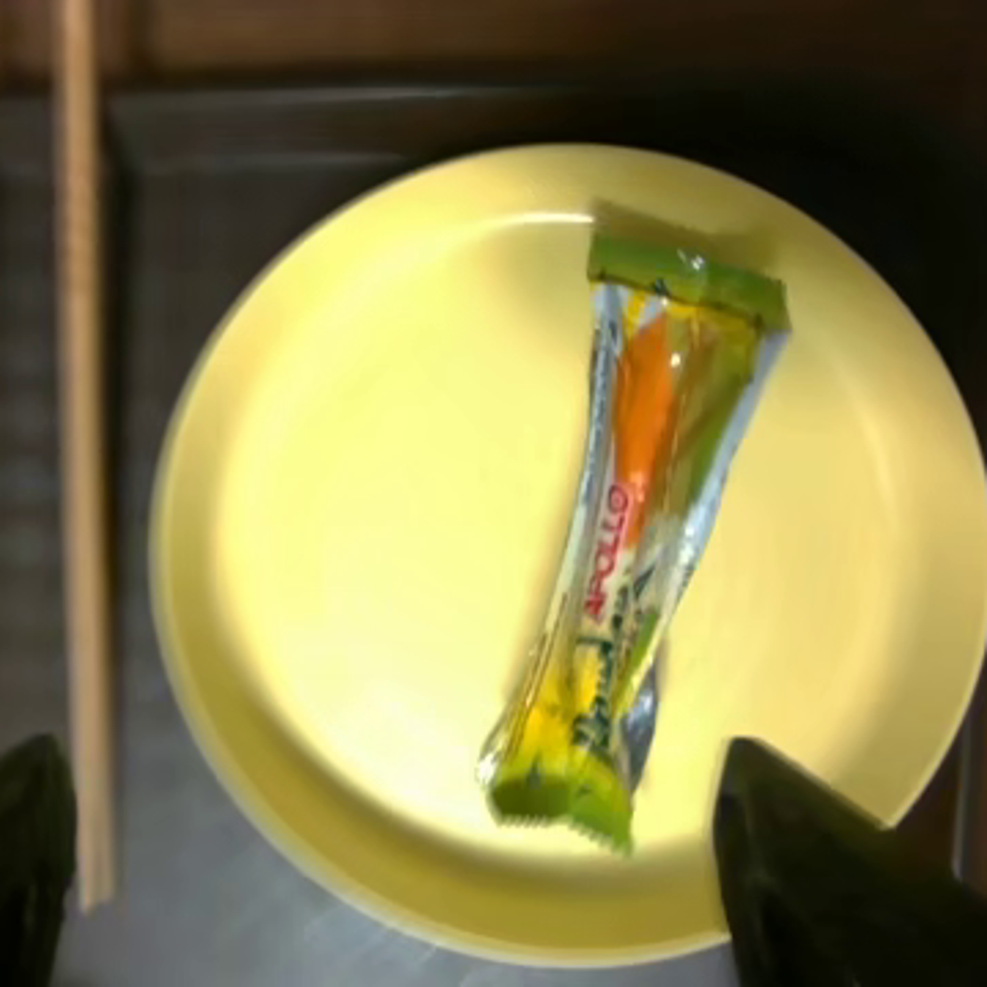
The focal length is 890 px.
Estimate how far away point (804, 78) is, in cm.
20.3
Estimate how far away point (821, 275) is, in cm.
18.9
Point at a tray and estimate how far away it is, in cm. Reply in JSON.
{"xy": [237, 163], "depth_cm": 22.9}
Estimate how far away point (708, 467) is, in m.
0.188
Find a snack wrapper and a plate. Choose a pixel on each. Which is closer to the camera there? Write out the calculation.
Snack wrapper: at (686, 313), depth ≈ 19.5 cm
Plate: at (366, 483), depth ≈ 22.6 cm
Depths: 19.5 < 22.6
Answer: snack wrapper
